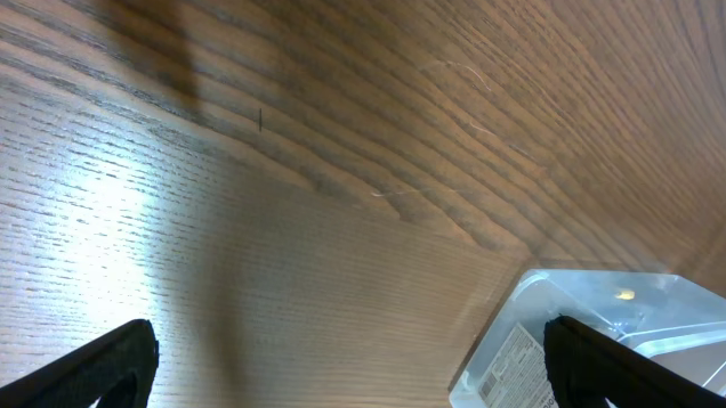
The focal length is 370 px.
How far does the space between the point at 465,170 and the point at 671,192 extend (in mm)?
273

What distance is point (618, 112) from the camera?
0.271 metres

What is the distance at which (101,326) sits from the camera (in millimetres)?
181

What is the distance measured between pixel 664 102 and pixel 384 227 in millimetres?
252

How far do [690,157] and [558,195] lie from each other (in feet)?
0.560

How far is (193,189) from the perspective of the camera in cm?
17.0

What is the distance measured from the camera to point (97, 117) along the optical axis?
142mm

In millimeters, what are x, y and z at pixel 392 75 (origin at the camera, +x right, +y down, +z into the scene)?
(15, -64, 185)

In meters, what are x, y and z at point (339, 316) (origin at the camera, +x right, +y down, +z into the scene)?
(-0.016, 0.075, 0.247)

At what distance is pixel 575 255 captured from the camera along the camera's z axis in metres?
0.340

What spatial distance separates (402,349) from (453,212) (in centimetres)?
12.4

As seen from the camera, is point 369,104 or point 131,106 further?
point 369,104

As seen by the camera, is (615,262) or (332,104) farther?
(615,262)

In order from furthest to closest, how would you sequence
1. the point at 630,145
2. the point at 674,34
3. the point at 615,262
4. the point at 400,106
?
the point at 615,262, the point at 630,145, the point at 674,34, the point at 400,106

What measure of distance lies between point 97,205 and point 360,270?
0.468 ft

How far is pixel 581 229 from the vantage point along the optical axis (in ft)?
1.059

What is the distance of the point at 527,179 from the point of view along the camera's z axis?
26.3 centimetres

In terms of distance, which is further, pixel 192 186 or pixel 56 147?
pixel 192 186

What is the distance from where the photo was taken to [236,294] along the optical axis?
0.205m

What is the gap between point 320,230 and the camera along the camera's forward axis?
20.9cm

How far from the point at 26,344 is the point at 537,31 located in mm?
304

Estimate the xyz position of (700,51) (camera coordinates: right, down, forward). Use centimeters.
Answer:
(25.5, -11.5, 27.7)

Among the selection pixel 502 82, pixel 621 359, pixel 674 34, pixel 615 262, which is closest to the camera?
pixel 621 359
